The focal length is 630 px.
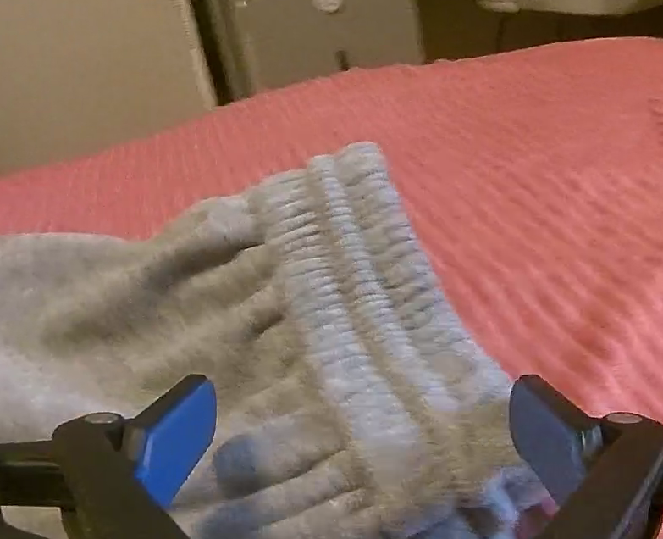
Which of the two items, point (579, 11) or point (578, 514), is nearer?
point (578, 514)

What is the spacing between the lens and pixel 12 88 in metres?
1.776

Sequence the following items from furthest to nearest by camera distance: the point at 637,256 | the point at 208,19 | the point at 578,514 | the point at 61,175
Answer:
the point at 208,19 → the point at 61,175 → the point at 637,256 → the point at 578,514

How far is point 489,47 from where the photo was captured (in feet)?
4.982

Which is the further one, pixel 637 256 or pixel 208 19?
pixel 208 19

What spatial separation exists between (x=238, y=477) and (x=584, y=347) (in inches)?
6.91

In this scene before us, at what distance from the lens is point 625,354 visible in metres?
0.258

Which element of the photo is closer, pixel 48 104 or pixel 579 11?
pixel 579 11

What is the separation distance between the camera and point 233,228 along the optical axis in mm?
215

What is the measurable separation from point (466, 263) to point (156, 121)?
1750 millimetres

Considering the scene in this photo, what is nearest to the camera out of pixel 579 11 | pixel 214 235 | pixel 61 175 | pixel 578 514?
pixel 578 514

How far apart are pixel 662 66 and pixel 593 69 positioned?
7.2 cm

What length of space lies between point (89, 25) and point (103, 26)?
47 millimetres

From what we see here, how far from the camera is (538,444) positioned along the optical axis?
110mm

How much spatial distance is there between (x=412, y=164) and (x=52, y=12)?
1.708m

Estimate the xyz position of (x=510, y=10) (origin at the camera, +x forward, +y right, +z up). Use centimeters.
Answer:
(139.7, 42.8, 62.7)

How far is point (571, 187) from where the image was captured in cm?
38.4

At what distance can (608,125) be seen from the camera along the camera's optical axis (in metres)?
0.445

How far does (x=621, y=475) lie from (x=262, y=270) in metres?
0.145

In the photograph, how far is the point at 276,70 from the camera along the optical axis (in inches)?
57.48

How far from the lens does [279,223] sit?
20.8cm

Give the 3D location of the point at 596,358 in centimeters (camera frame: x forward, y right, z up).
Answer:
(26.1, 11.7, -4.0)

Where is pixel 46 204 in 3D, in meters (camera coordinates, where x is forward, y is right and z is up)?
(0.537, -0.263, 0.057)
